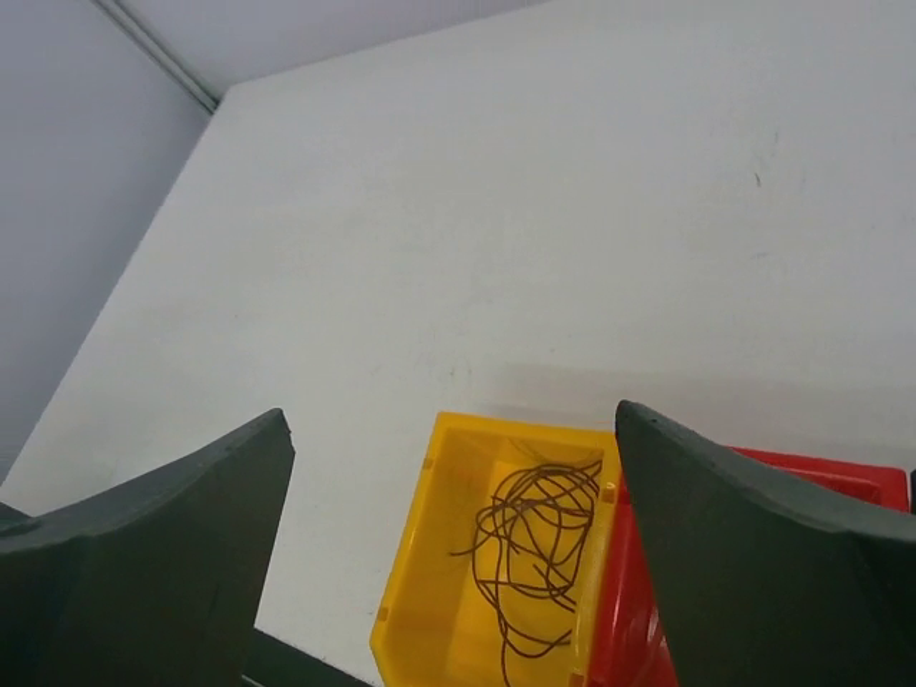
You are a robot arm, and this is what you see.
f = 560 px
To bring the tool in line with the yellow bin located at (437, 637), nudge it left.
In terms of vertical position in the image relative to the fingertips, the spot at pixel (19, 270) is further up.
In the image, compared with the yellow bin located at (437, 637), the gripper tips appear higher.
